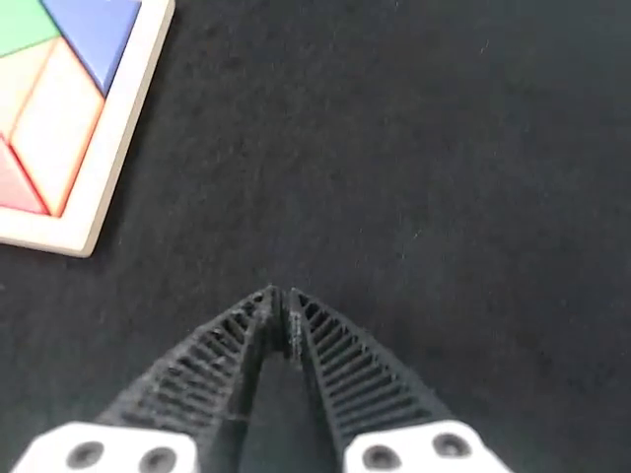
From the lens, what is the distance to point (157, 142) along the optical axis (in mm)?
171

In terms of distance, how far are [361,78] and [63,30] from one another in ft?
0.394

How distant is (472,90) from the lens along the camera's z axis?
0.201m

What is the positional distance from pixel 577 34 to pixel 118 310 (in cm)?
24.0

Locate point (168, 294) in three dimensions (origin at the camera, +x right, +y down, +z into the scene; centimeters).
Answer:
(-4.9, 2.2, 15.4)

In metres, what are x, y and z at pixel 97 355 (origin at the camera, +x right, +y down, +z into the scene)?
(-0.069, 0.041, 0.145)

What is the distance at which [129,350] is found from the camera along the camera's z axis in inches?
5.80

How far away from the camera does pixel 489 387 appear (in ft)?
0.524

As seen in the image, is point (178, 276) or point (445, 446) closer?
point (445, 446)

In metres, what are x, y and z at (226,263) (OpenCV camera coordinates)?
(-0.030, 0.012, 0.160)

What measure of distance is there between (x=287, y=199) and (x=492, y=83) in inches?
4.38

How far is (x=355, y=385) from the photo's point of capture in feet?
0.301

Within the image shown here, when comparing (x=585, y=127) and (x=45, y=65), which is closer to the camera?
(x=45, y=65)

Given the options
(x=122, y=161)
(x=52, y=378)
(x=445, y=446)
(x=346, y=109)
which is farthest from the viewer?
(x=346, y=109)

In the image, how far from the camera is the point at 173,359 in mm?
95

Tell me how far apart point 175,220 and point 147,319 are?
0.119 feet

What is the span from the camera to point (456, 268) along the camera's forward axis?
173 millimetres

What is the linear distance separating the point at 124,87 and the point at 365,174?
98 mm

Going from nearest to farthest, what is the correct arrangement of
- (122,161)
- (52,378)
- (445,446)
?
(445,446) → (52,378) → (122,161)

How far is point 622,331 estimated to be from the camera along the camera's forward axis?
0.175 m

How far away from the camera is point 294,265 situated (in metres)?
0.163

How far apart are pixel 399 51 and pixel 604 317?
0.456ft

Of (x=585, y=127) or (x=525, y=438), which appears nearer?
(x=525, y=438)
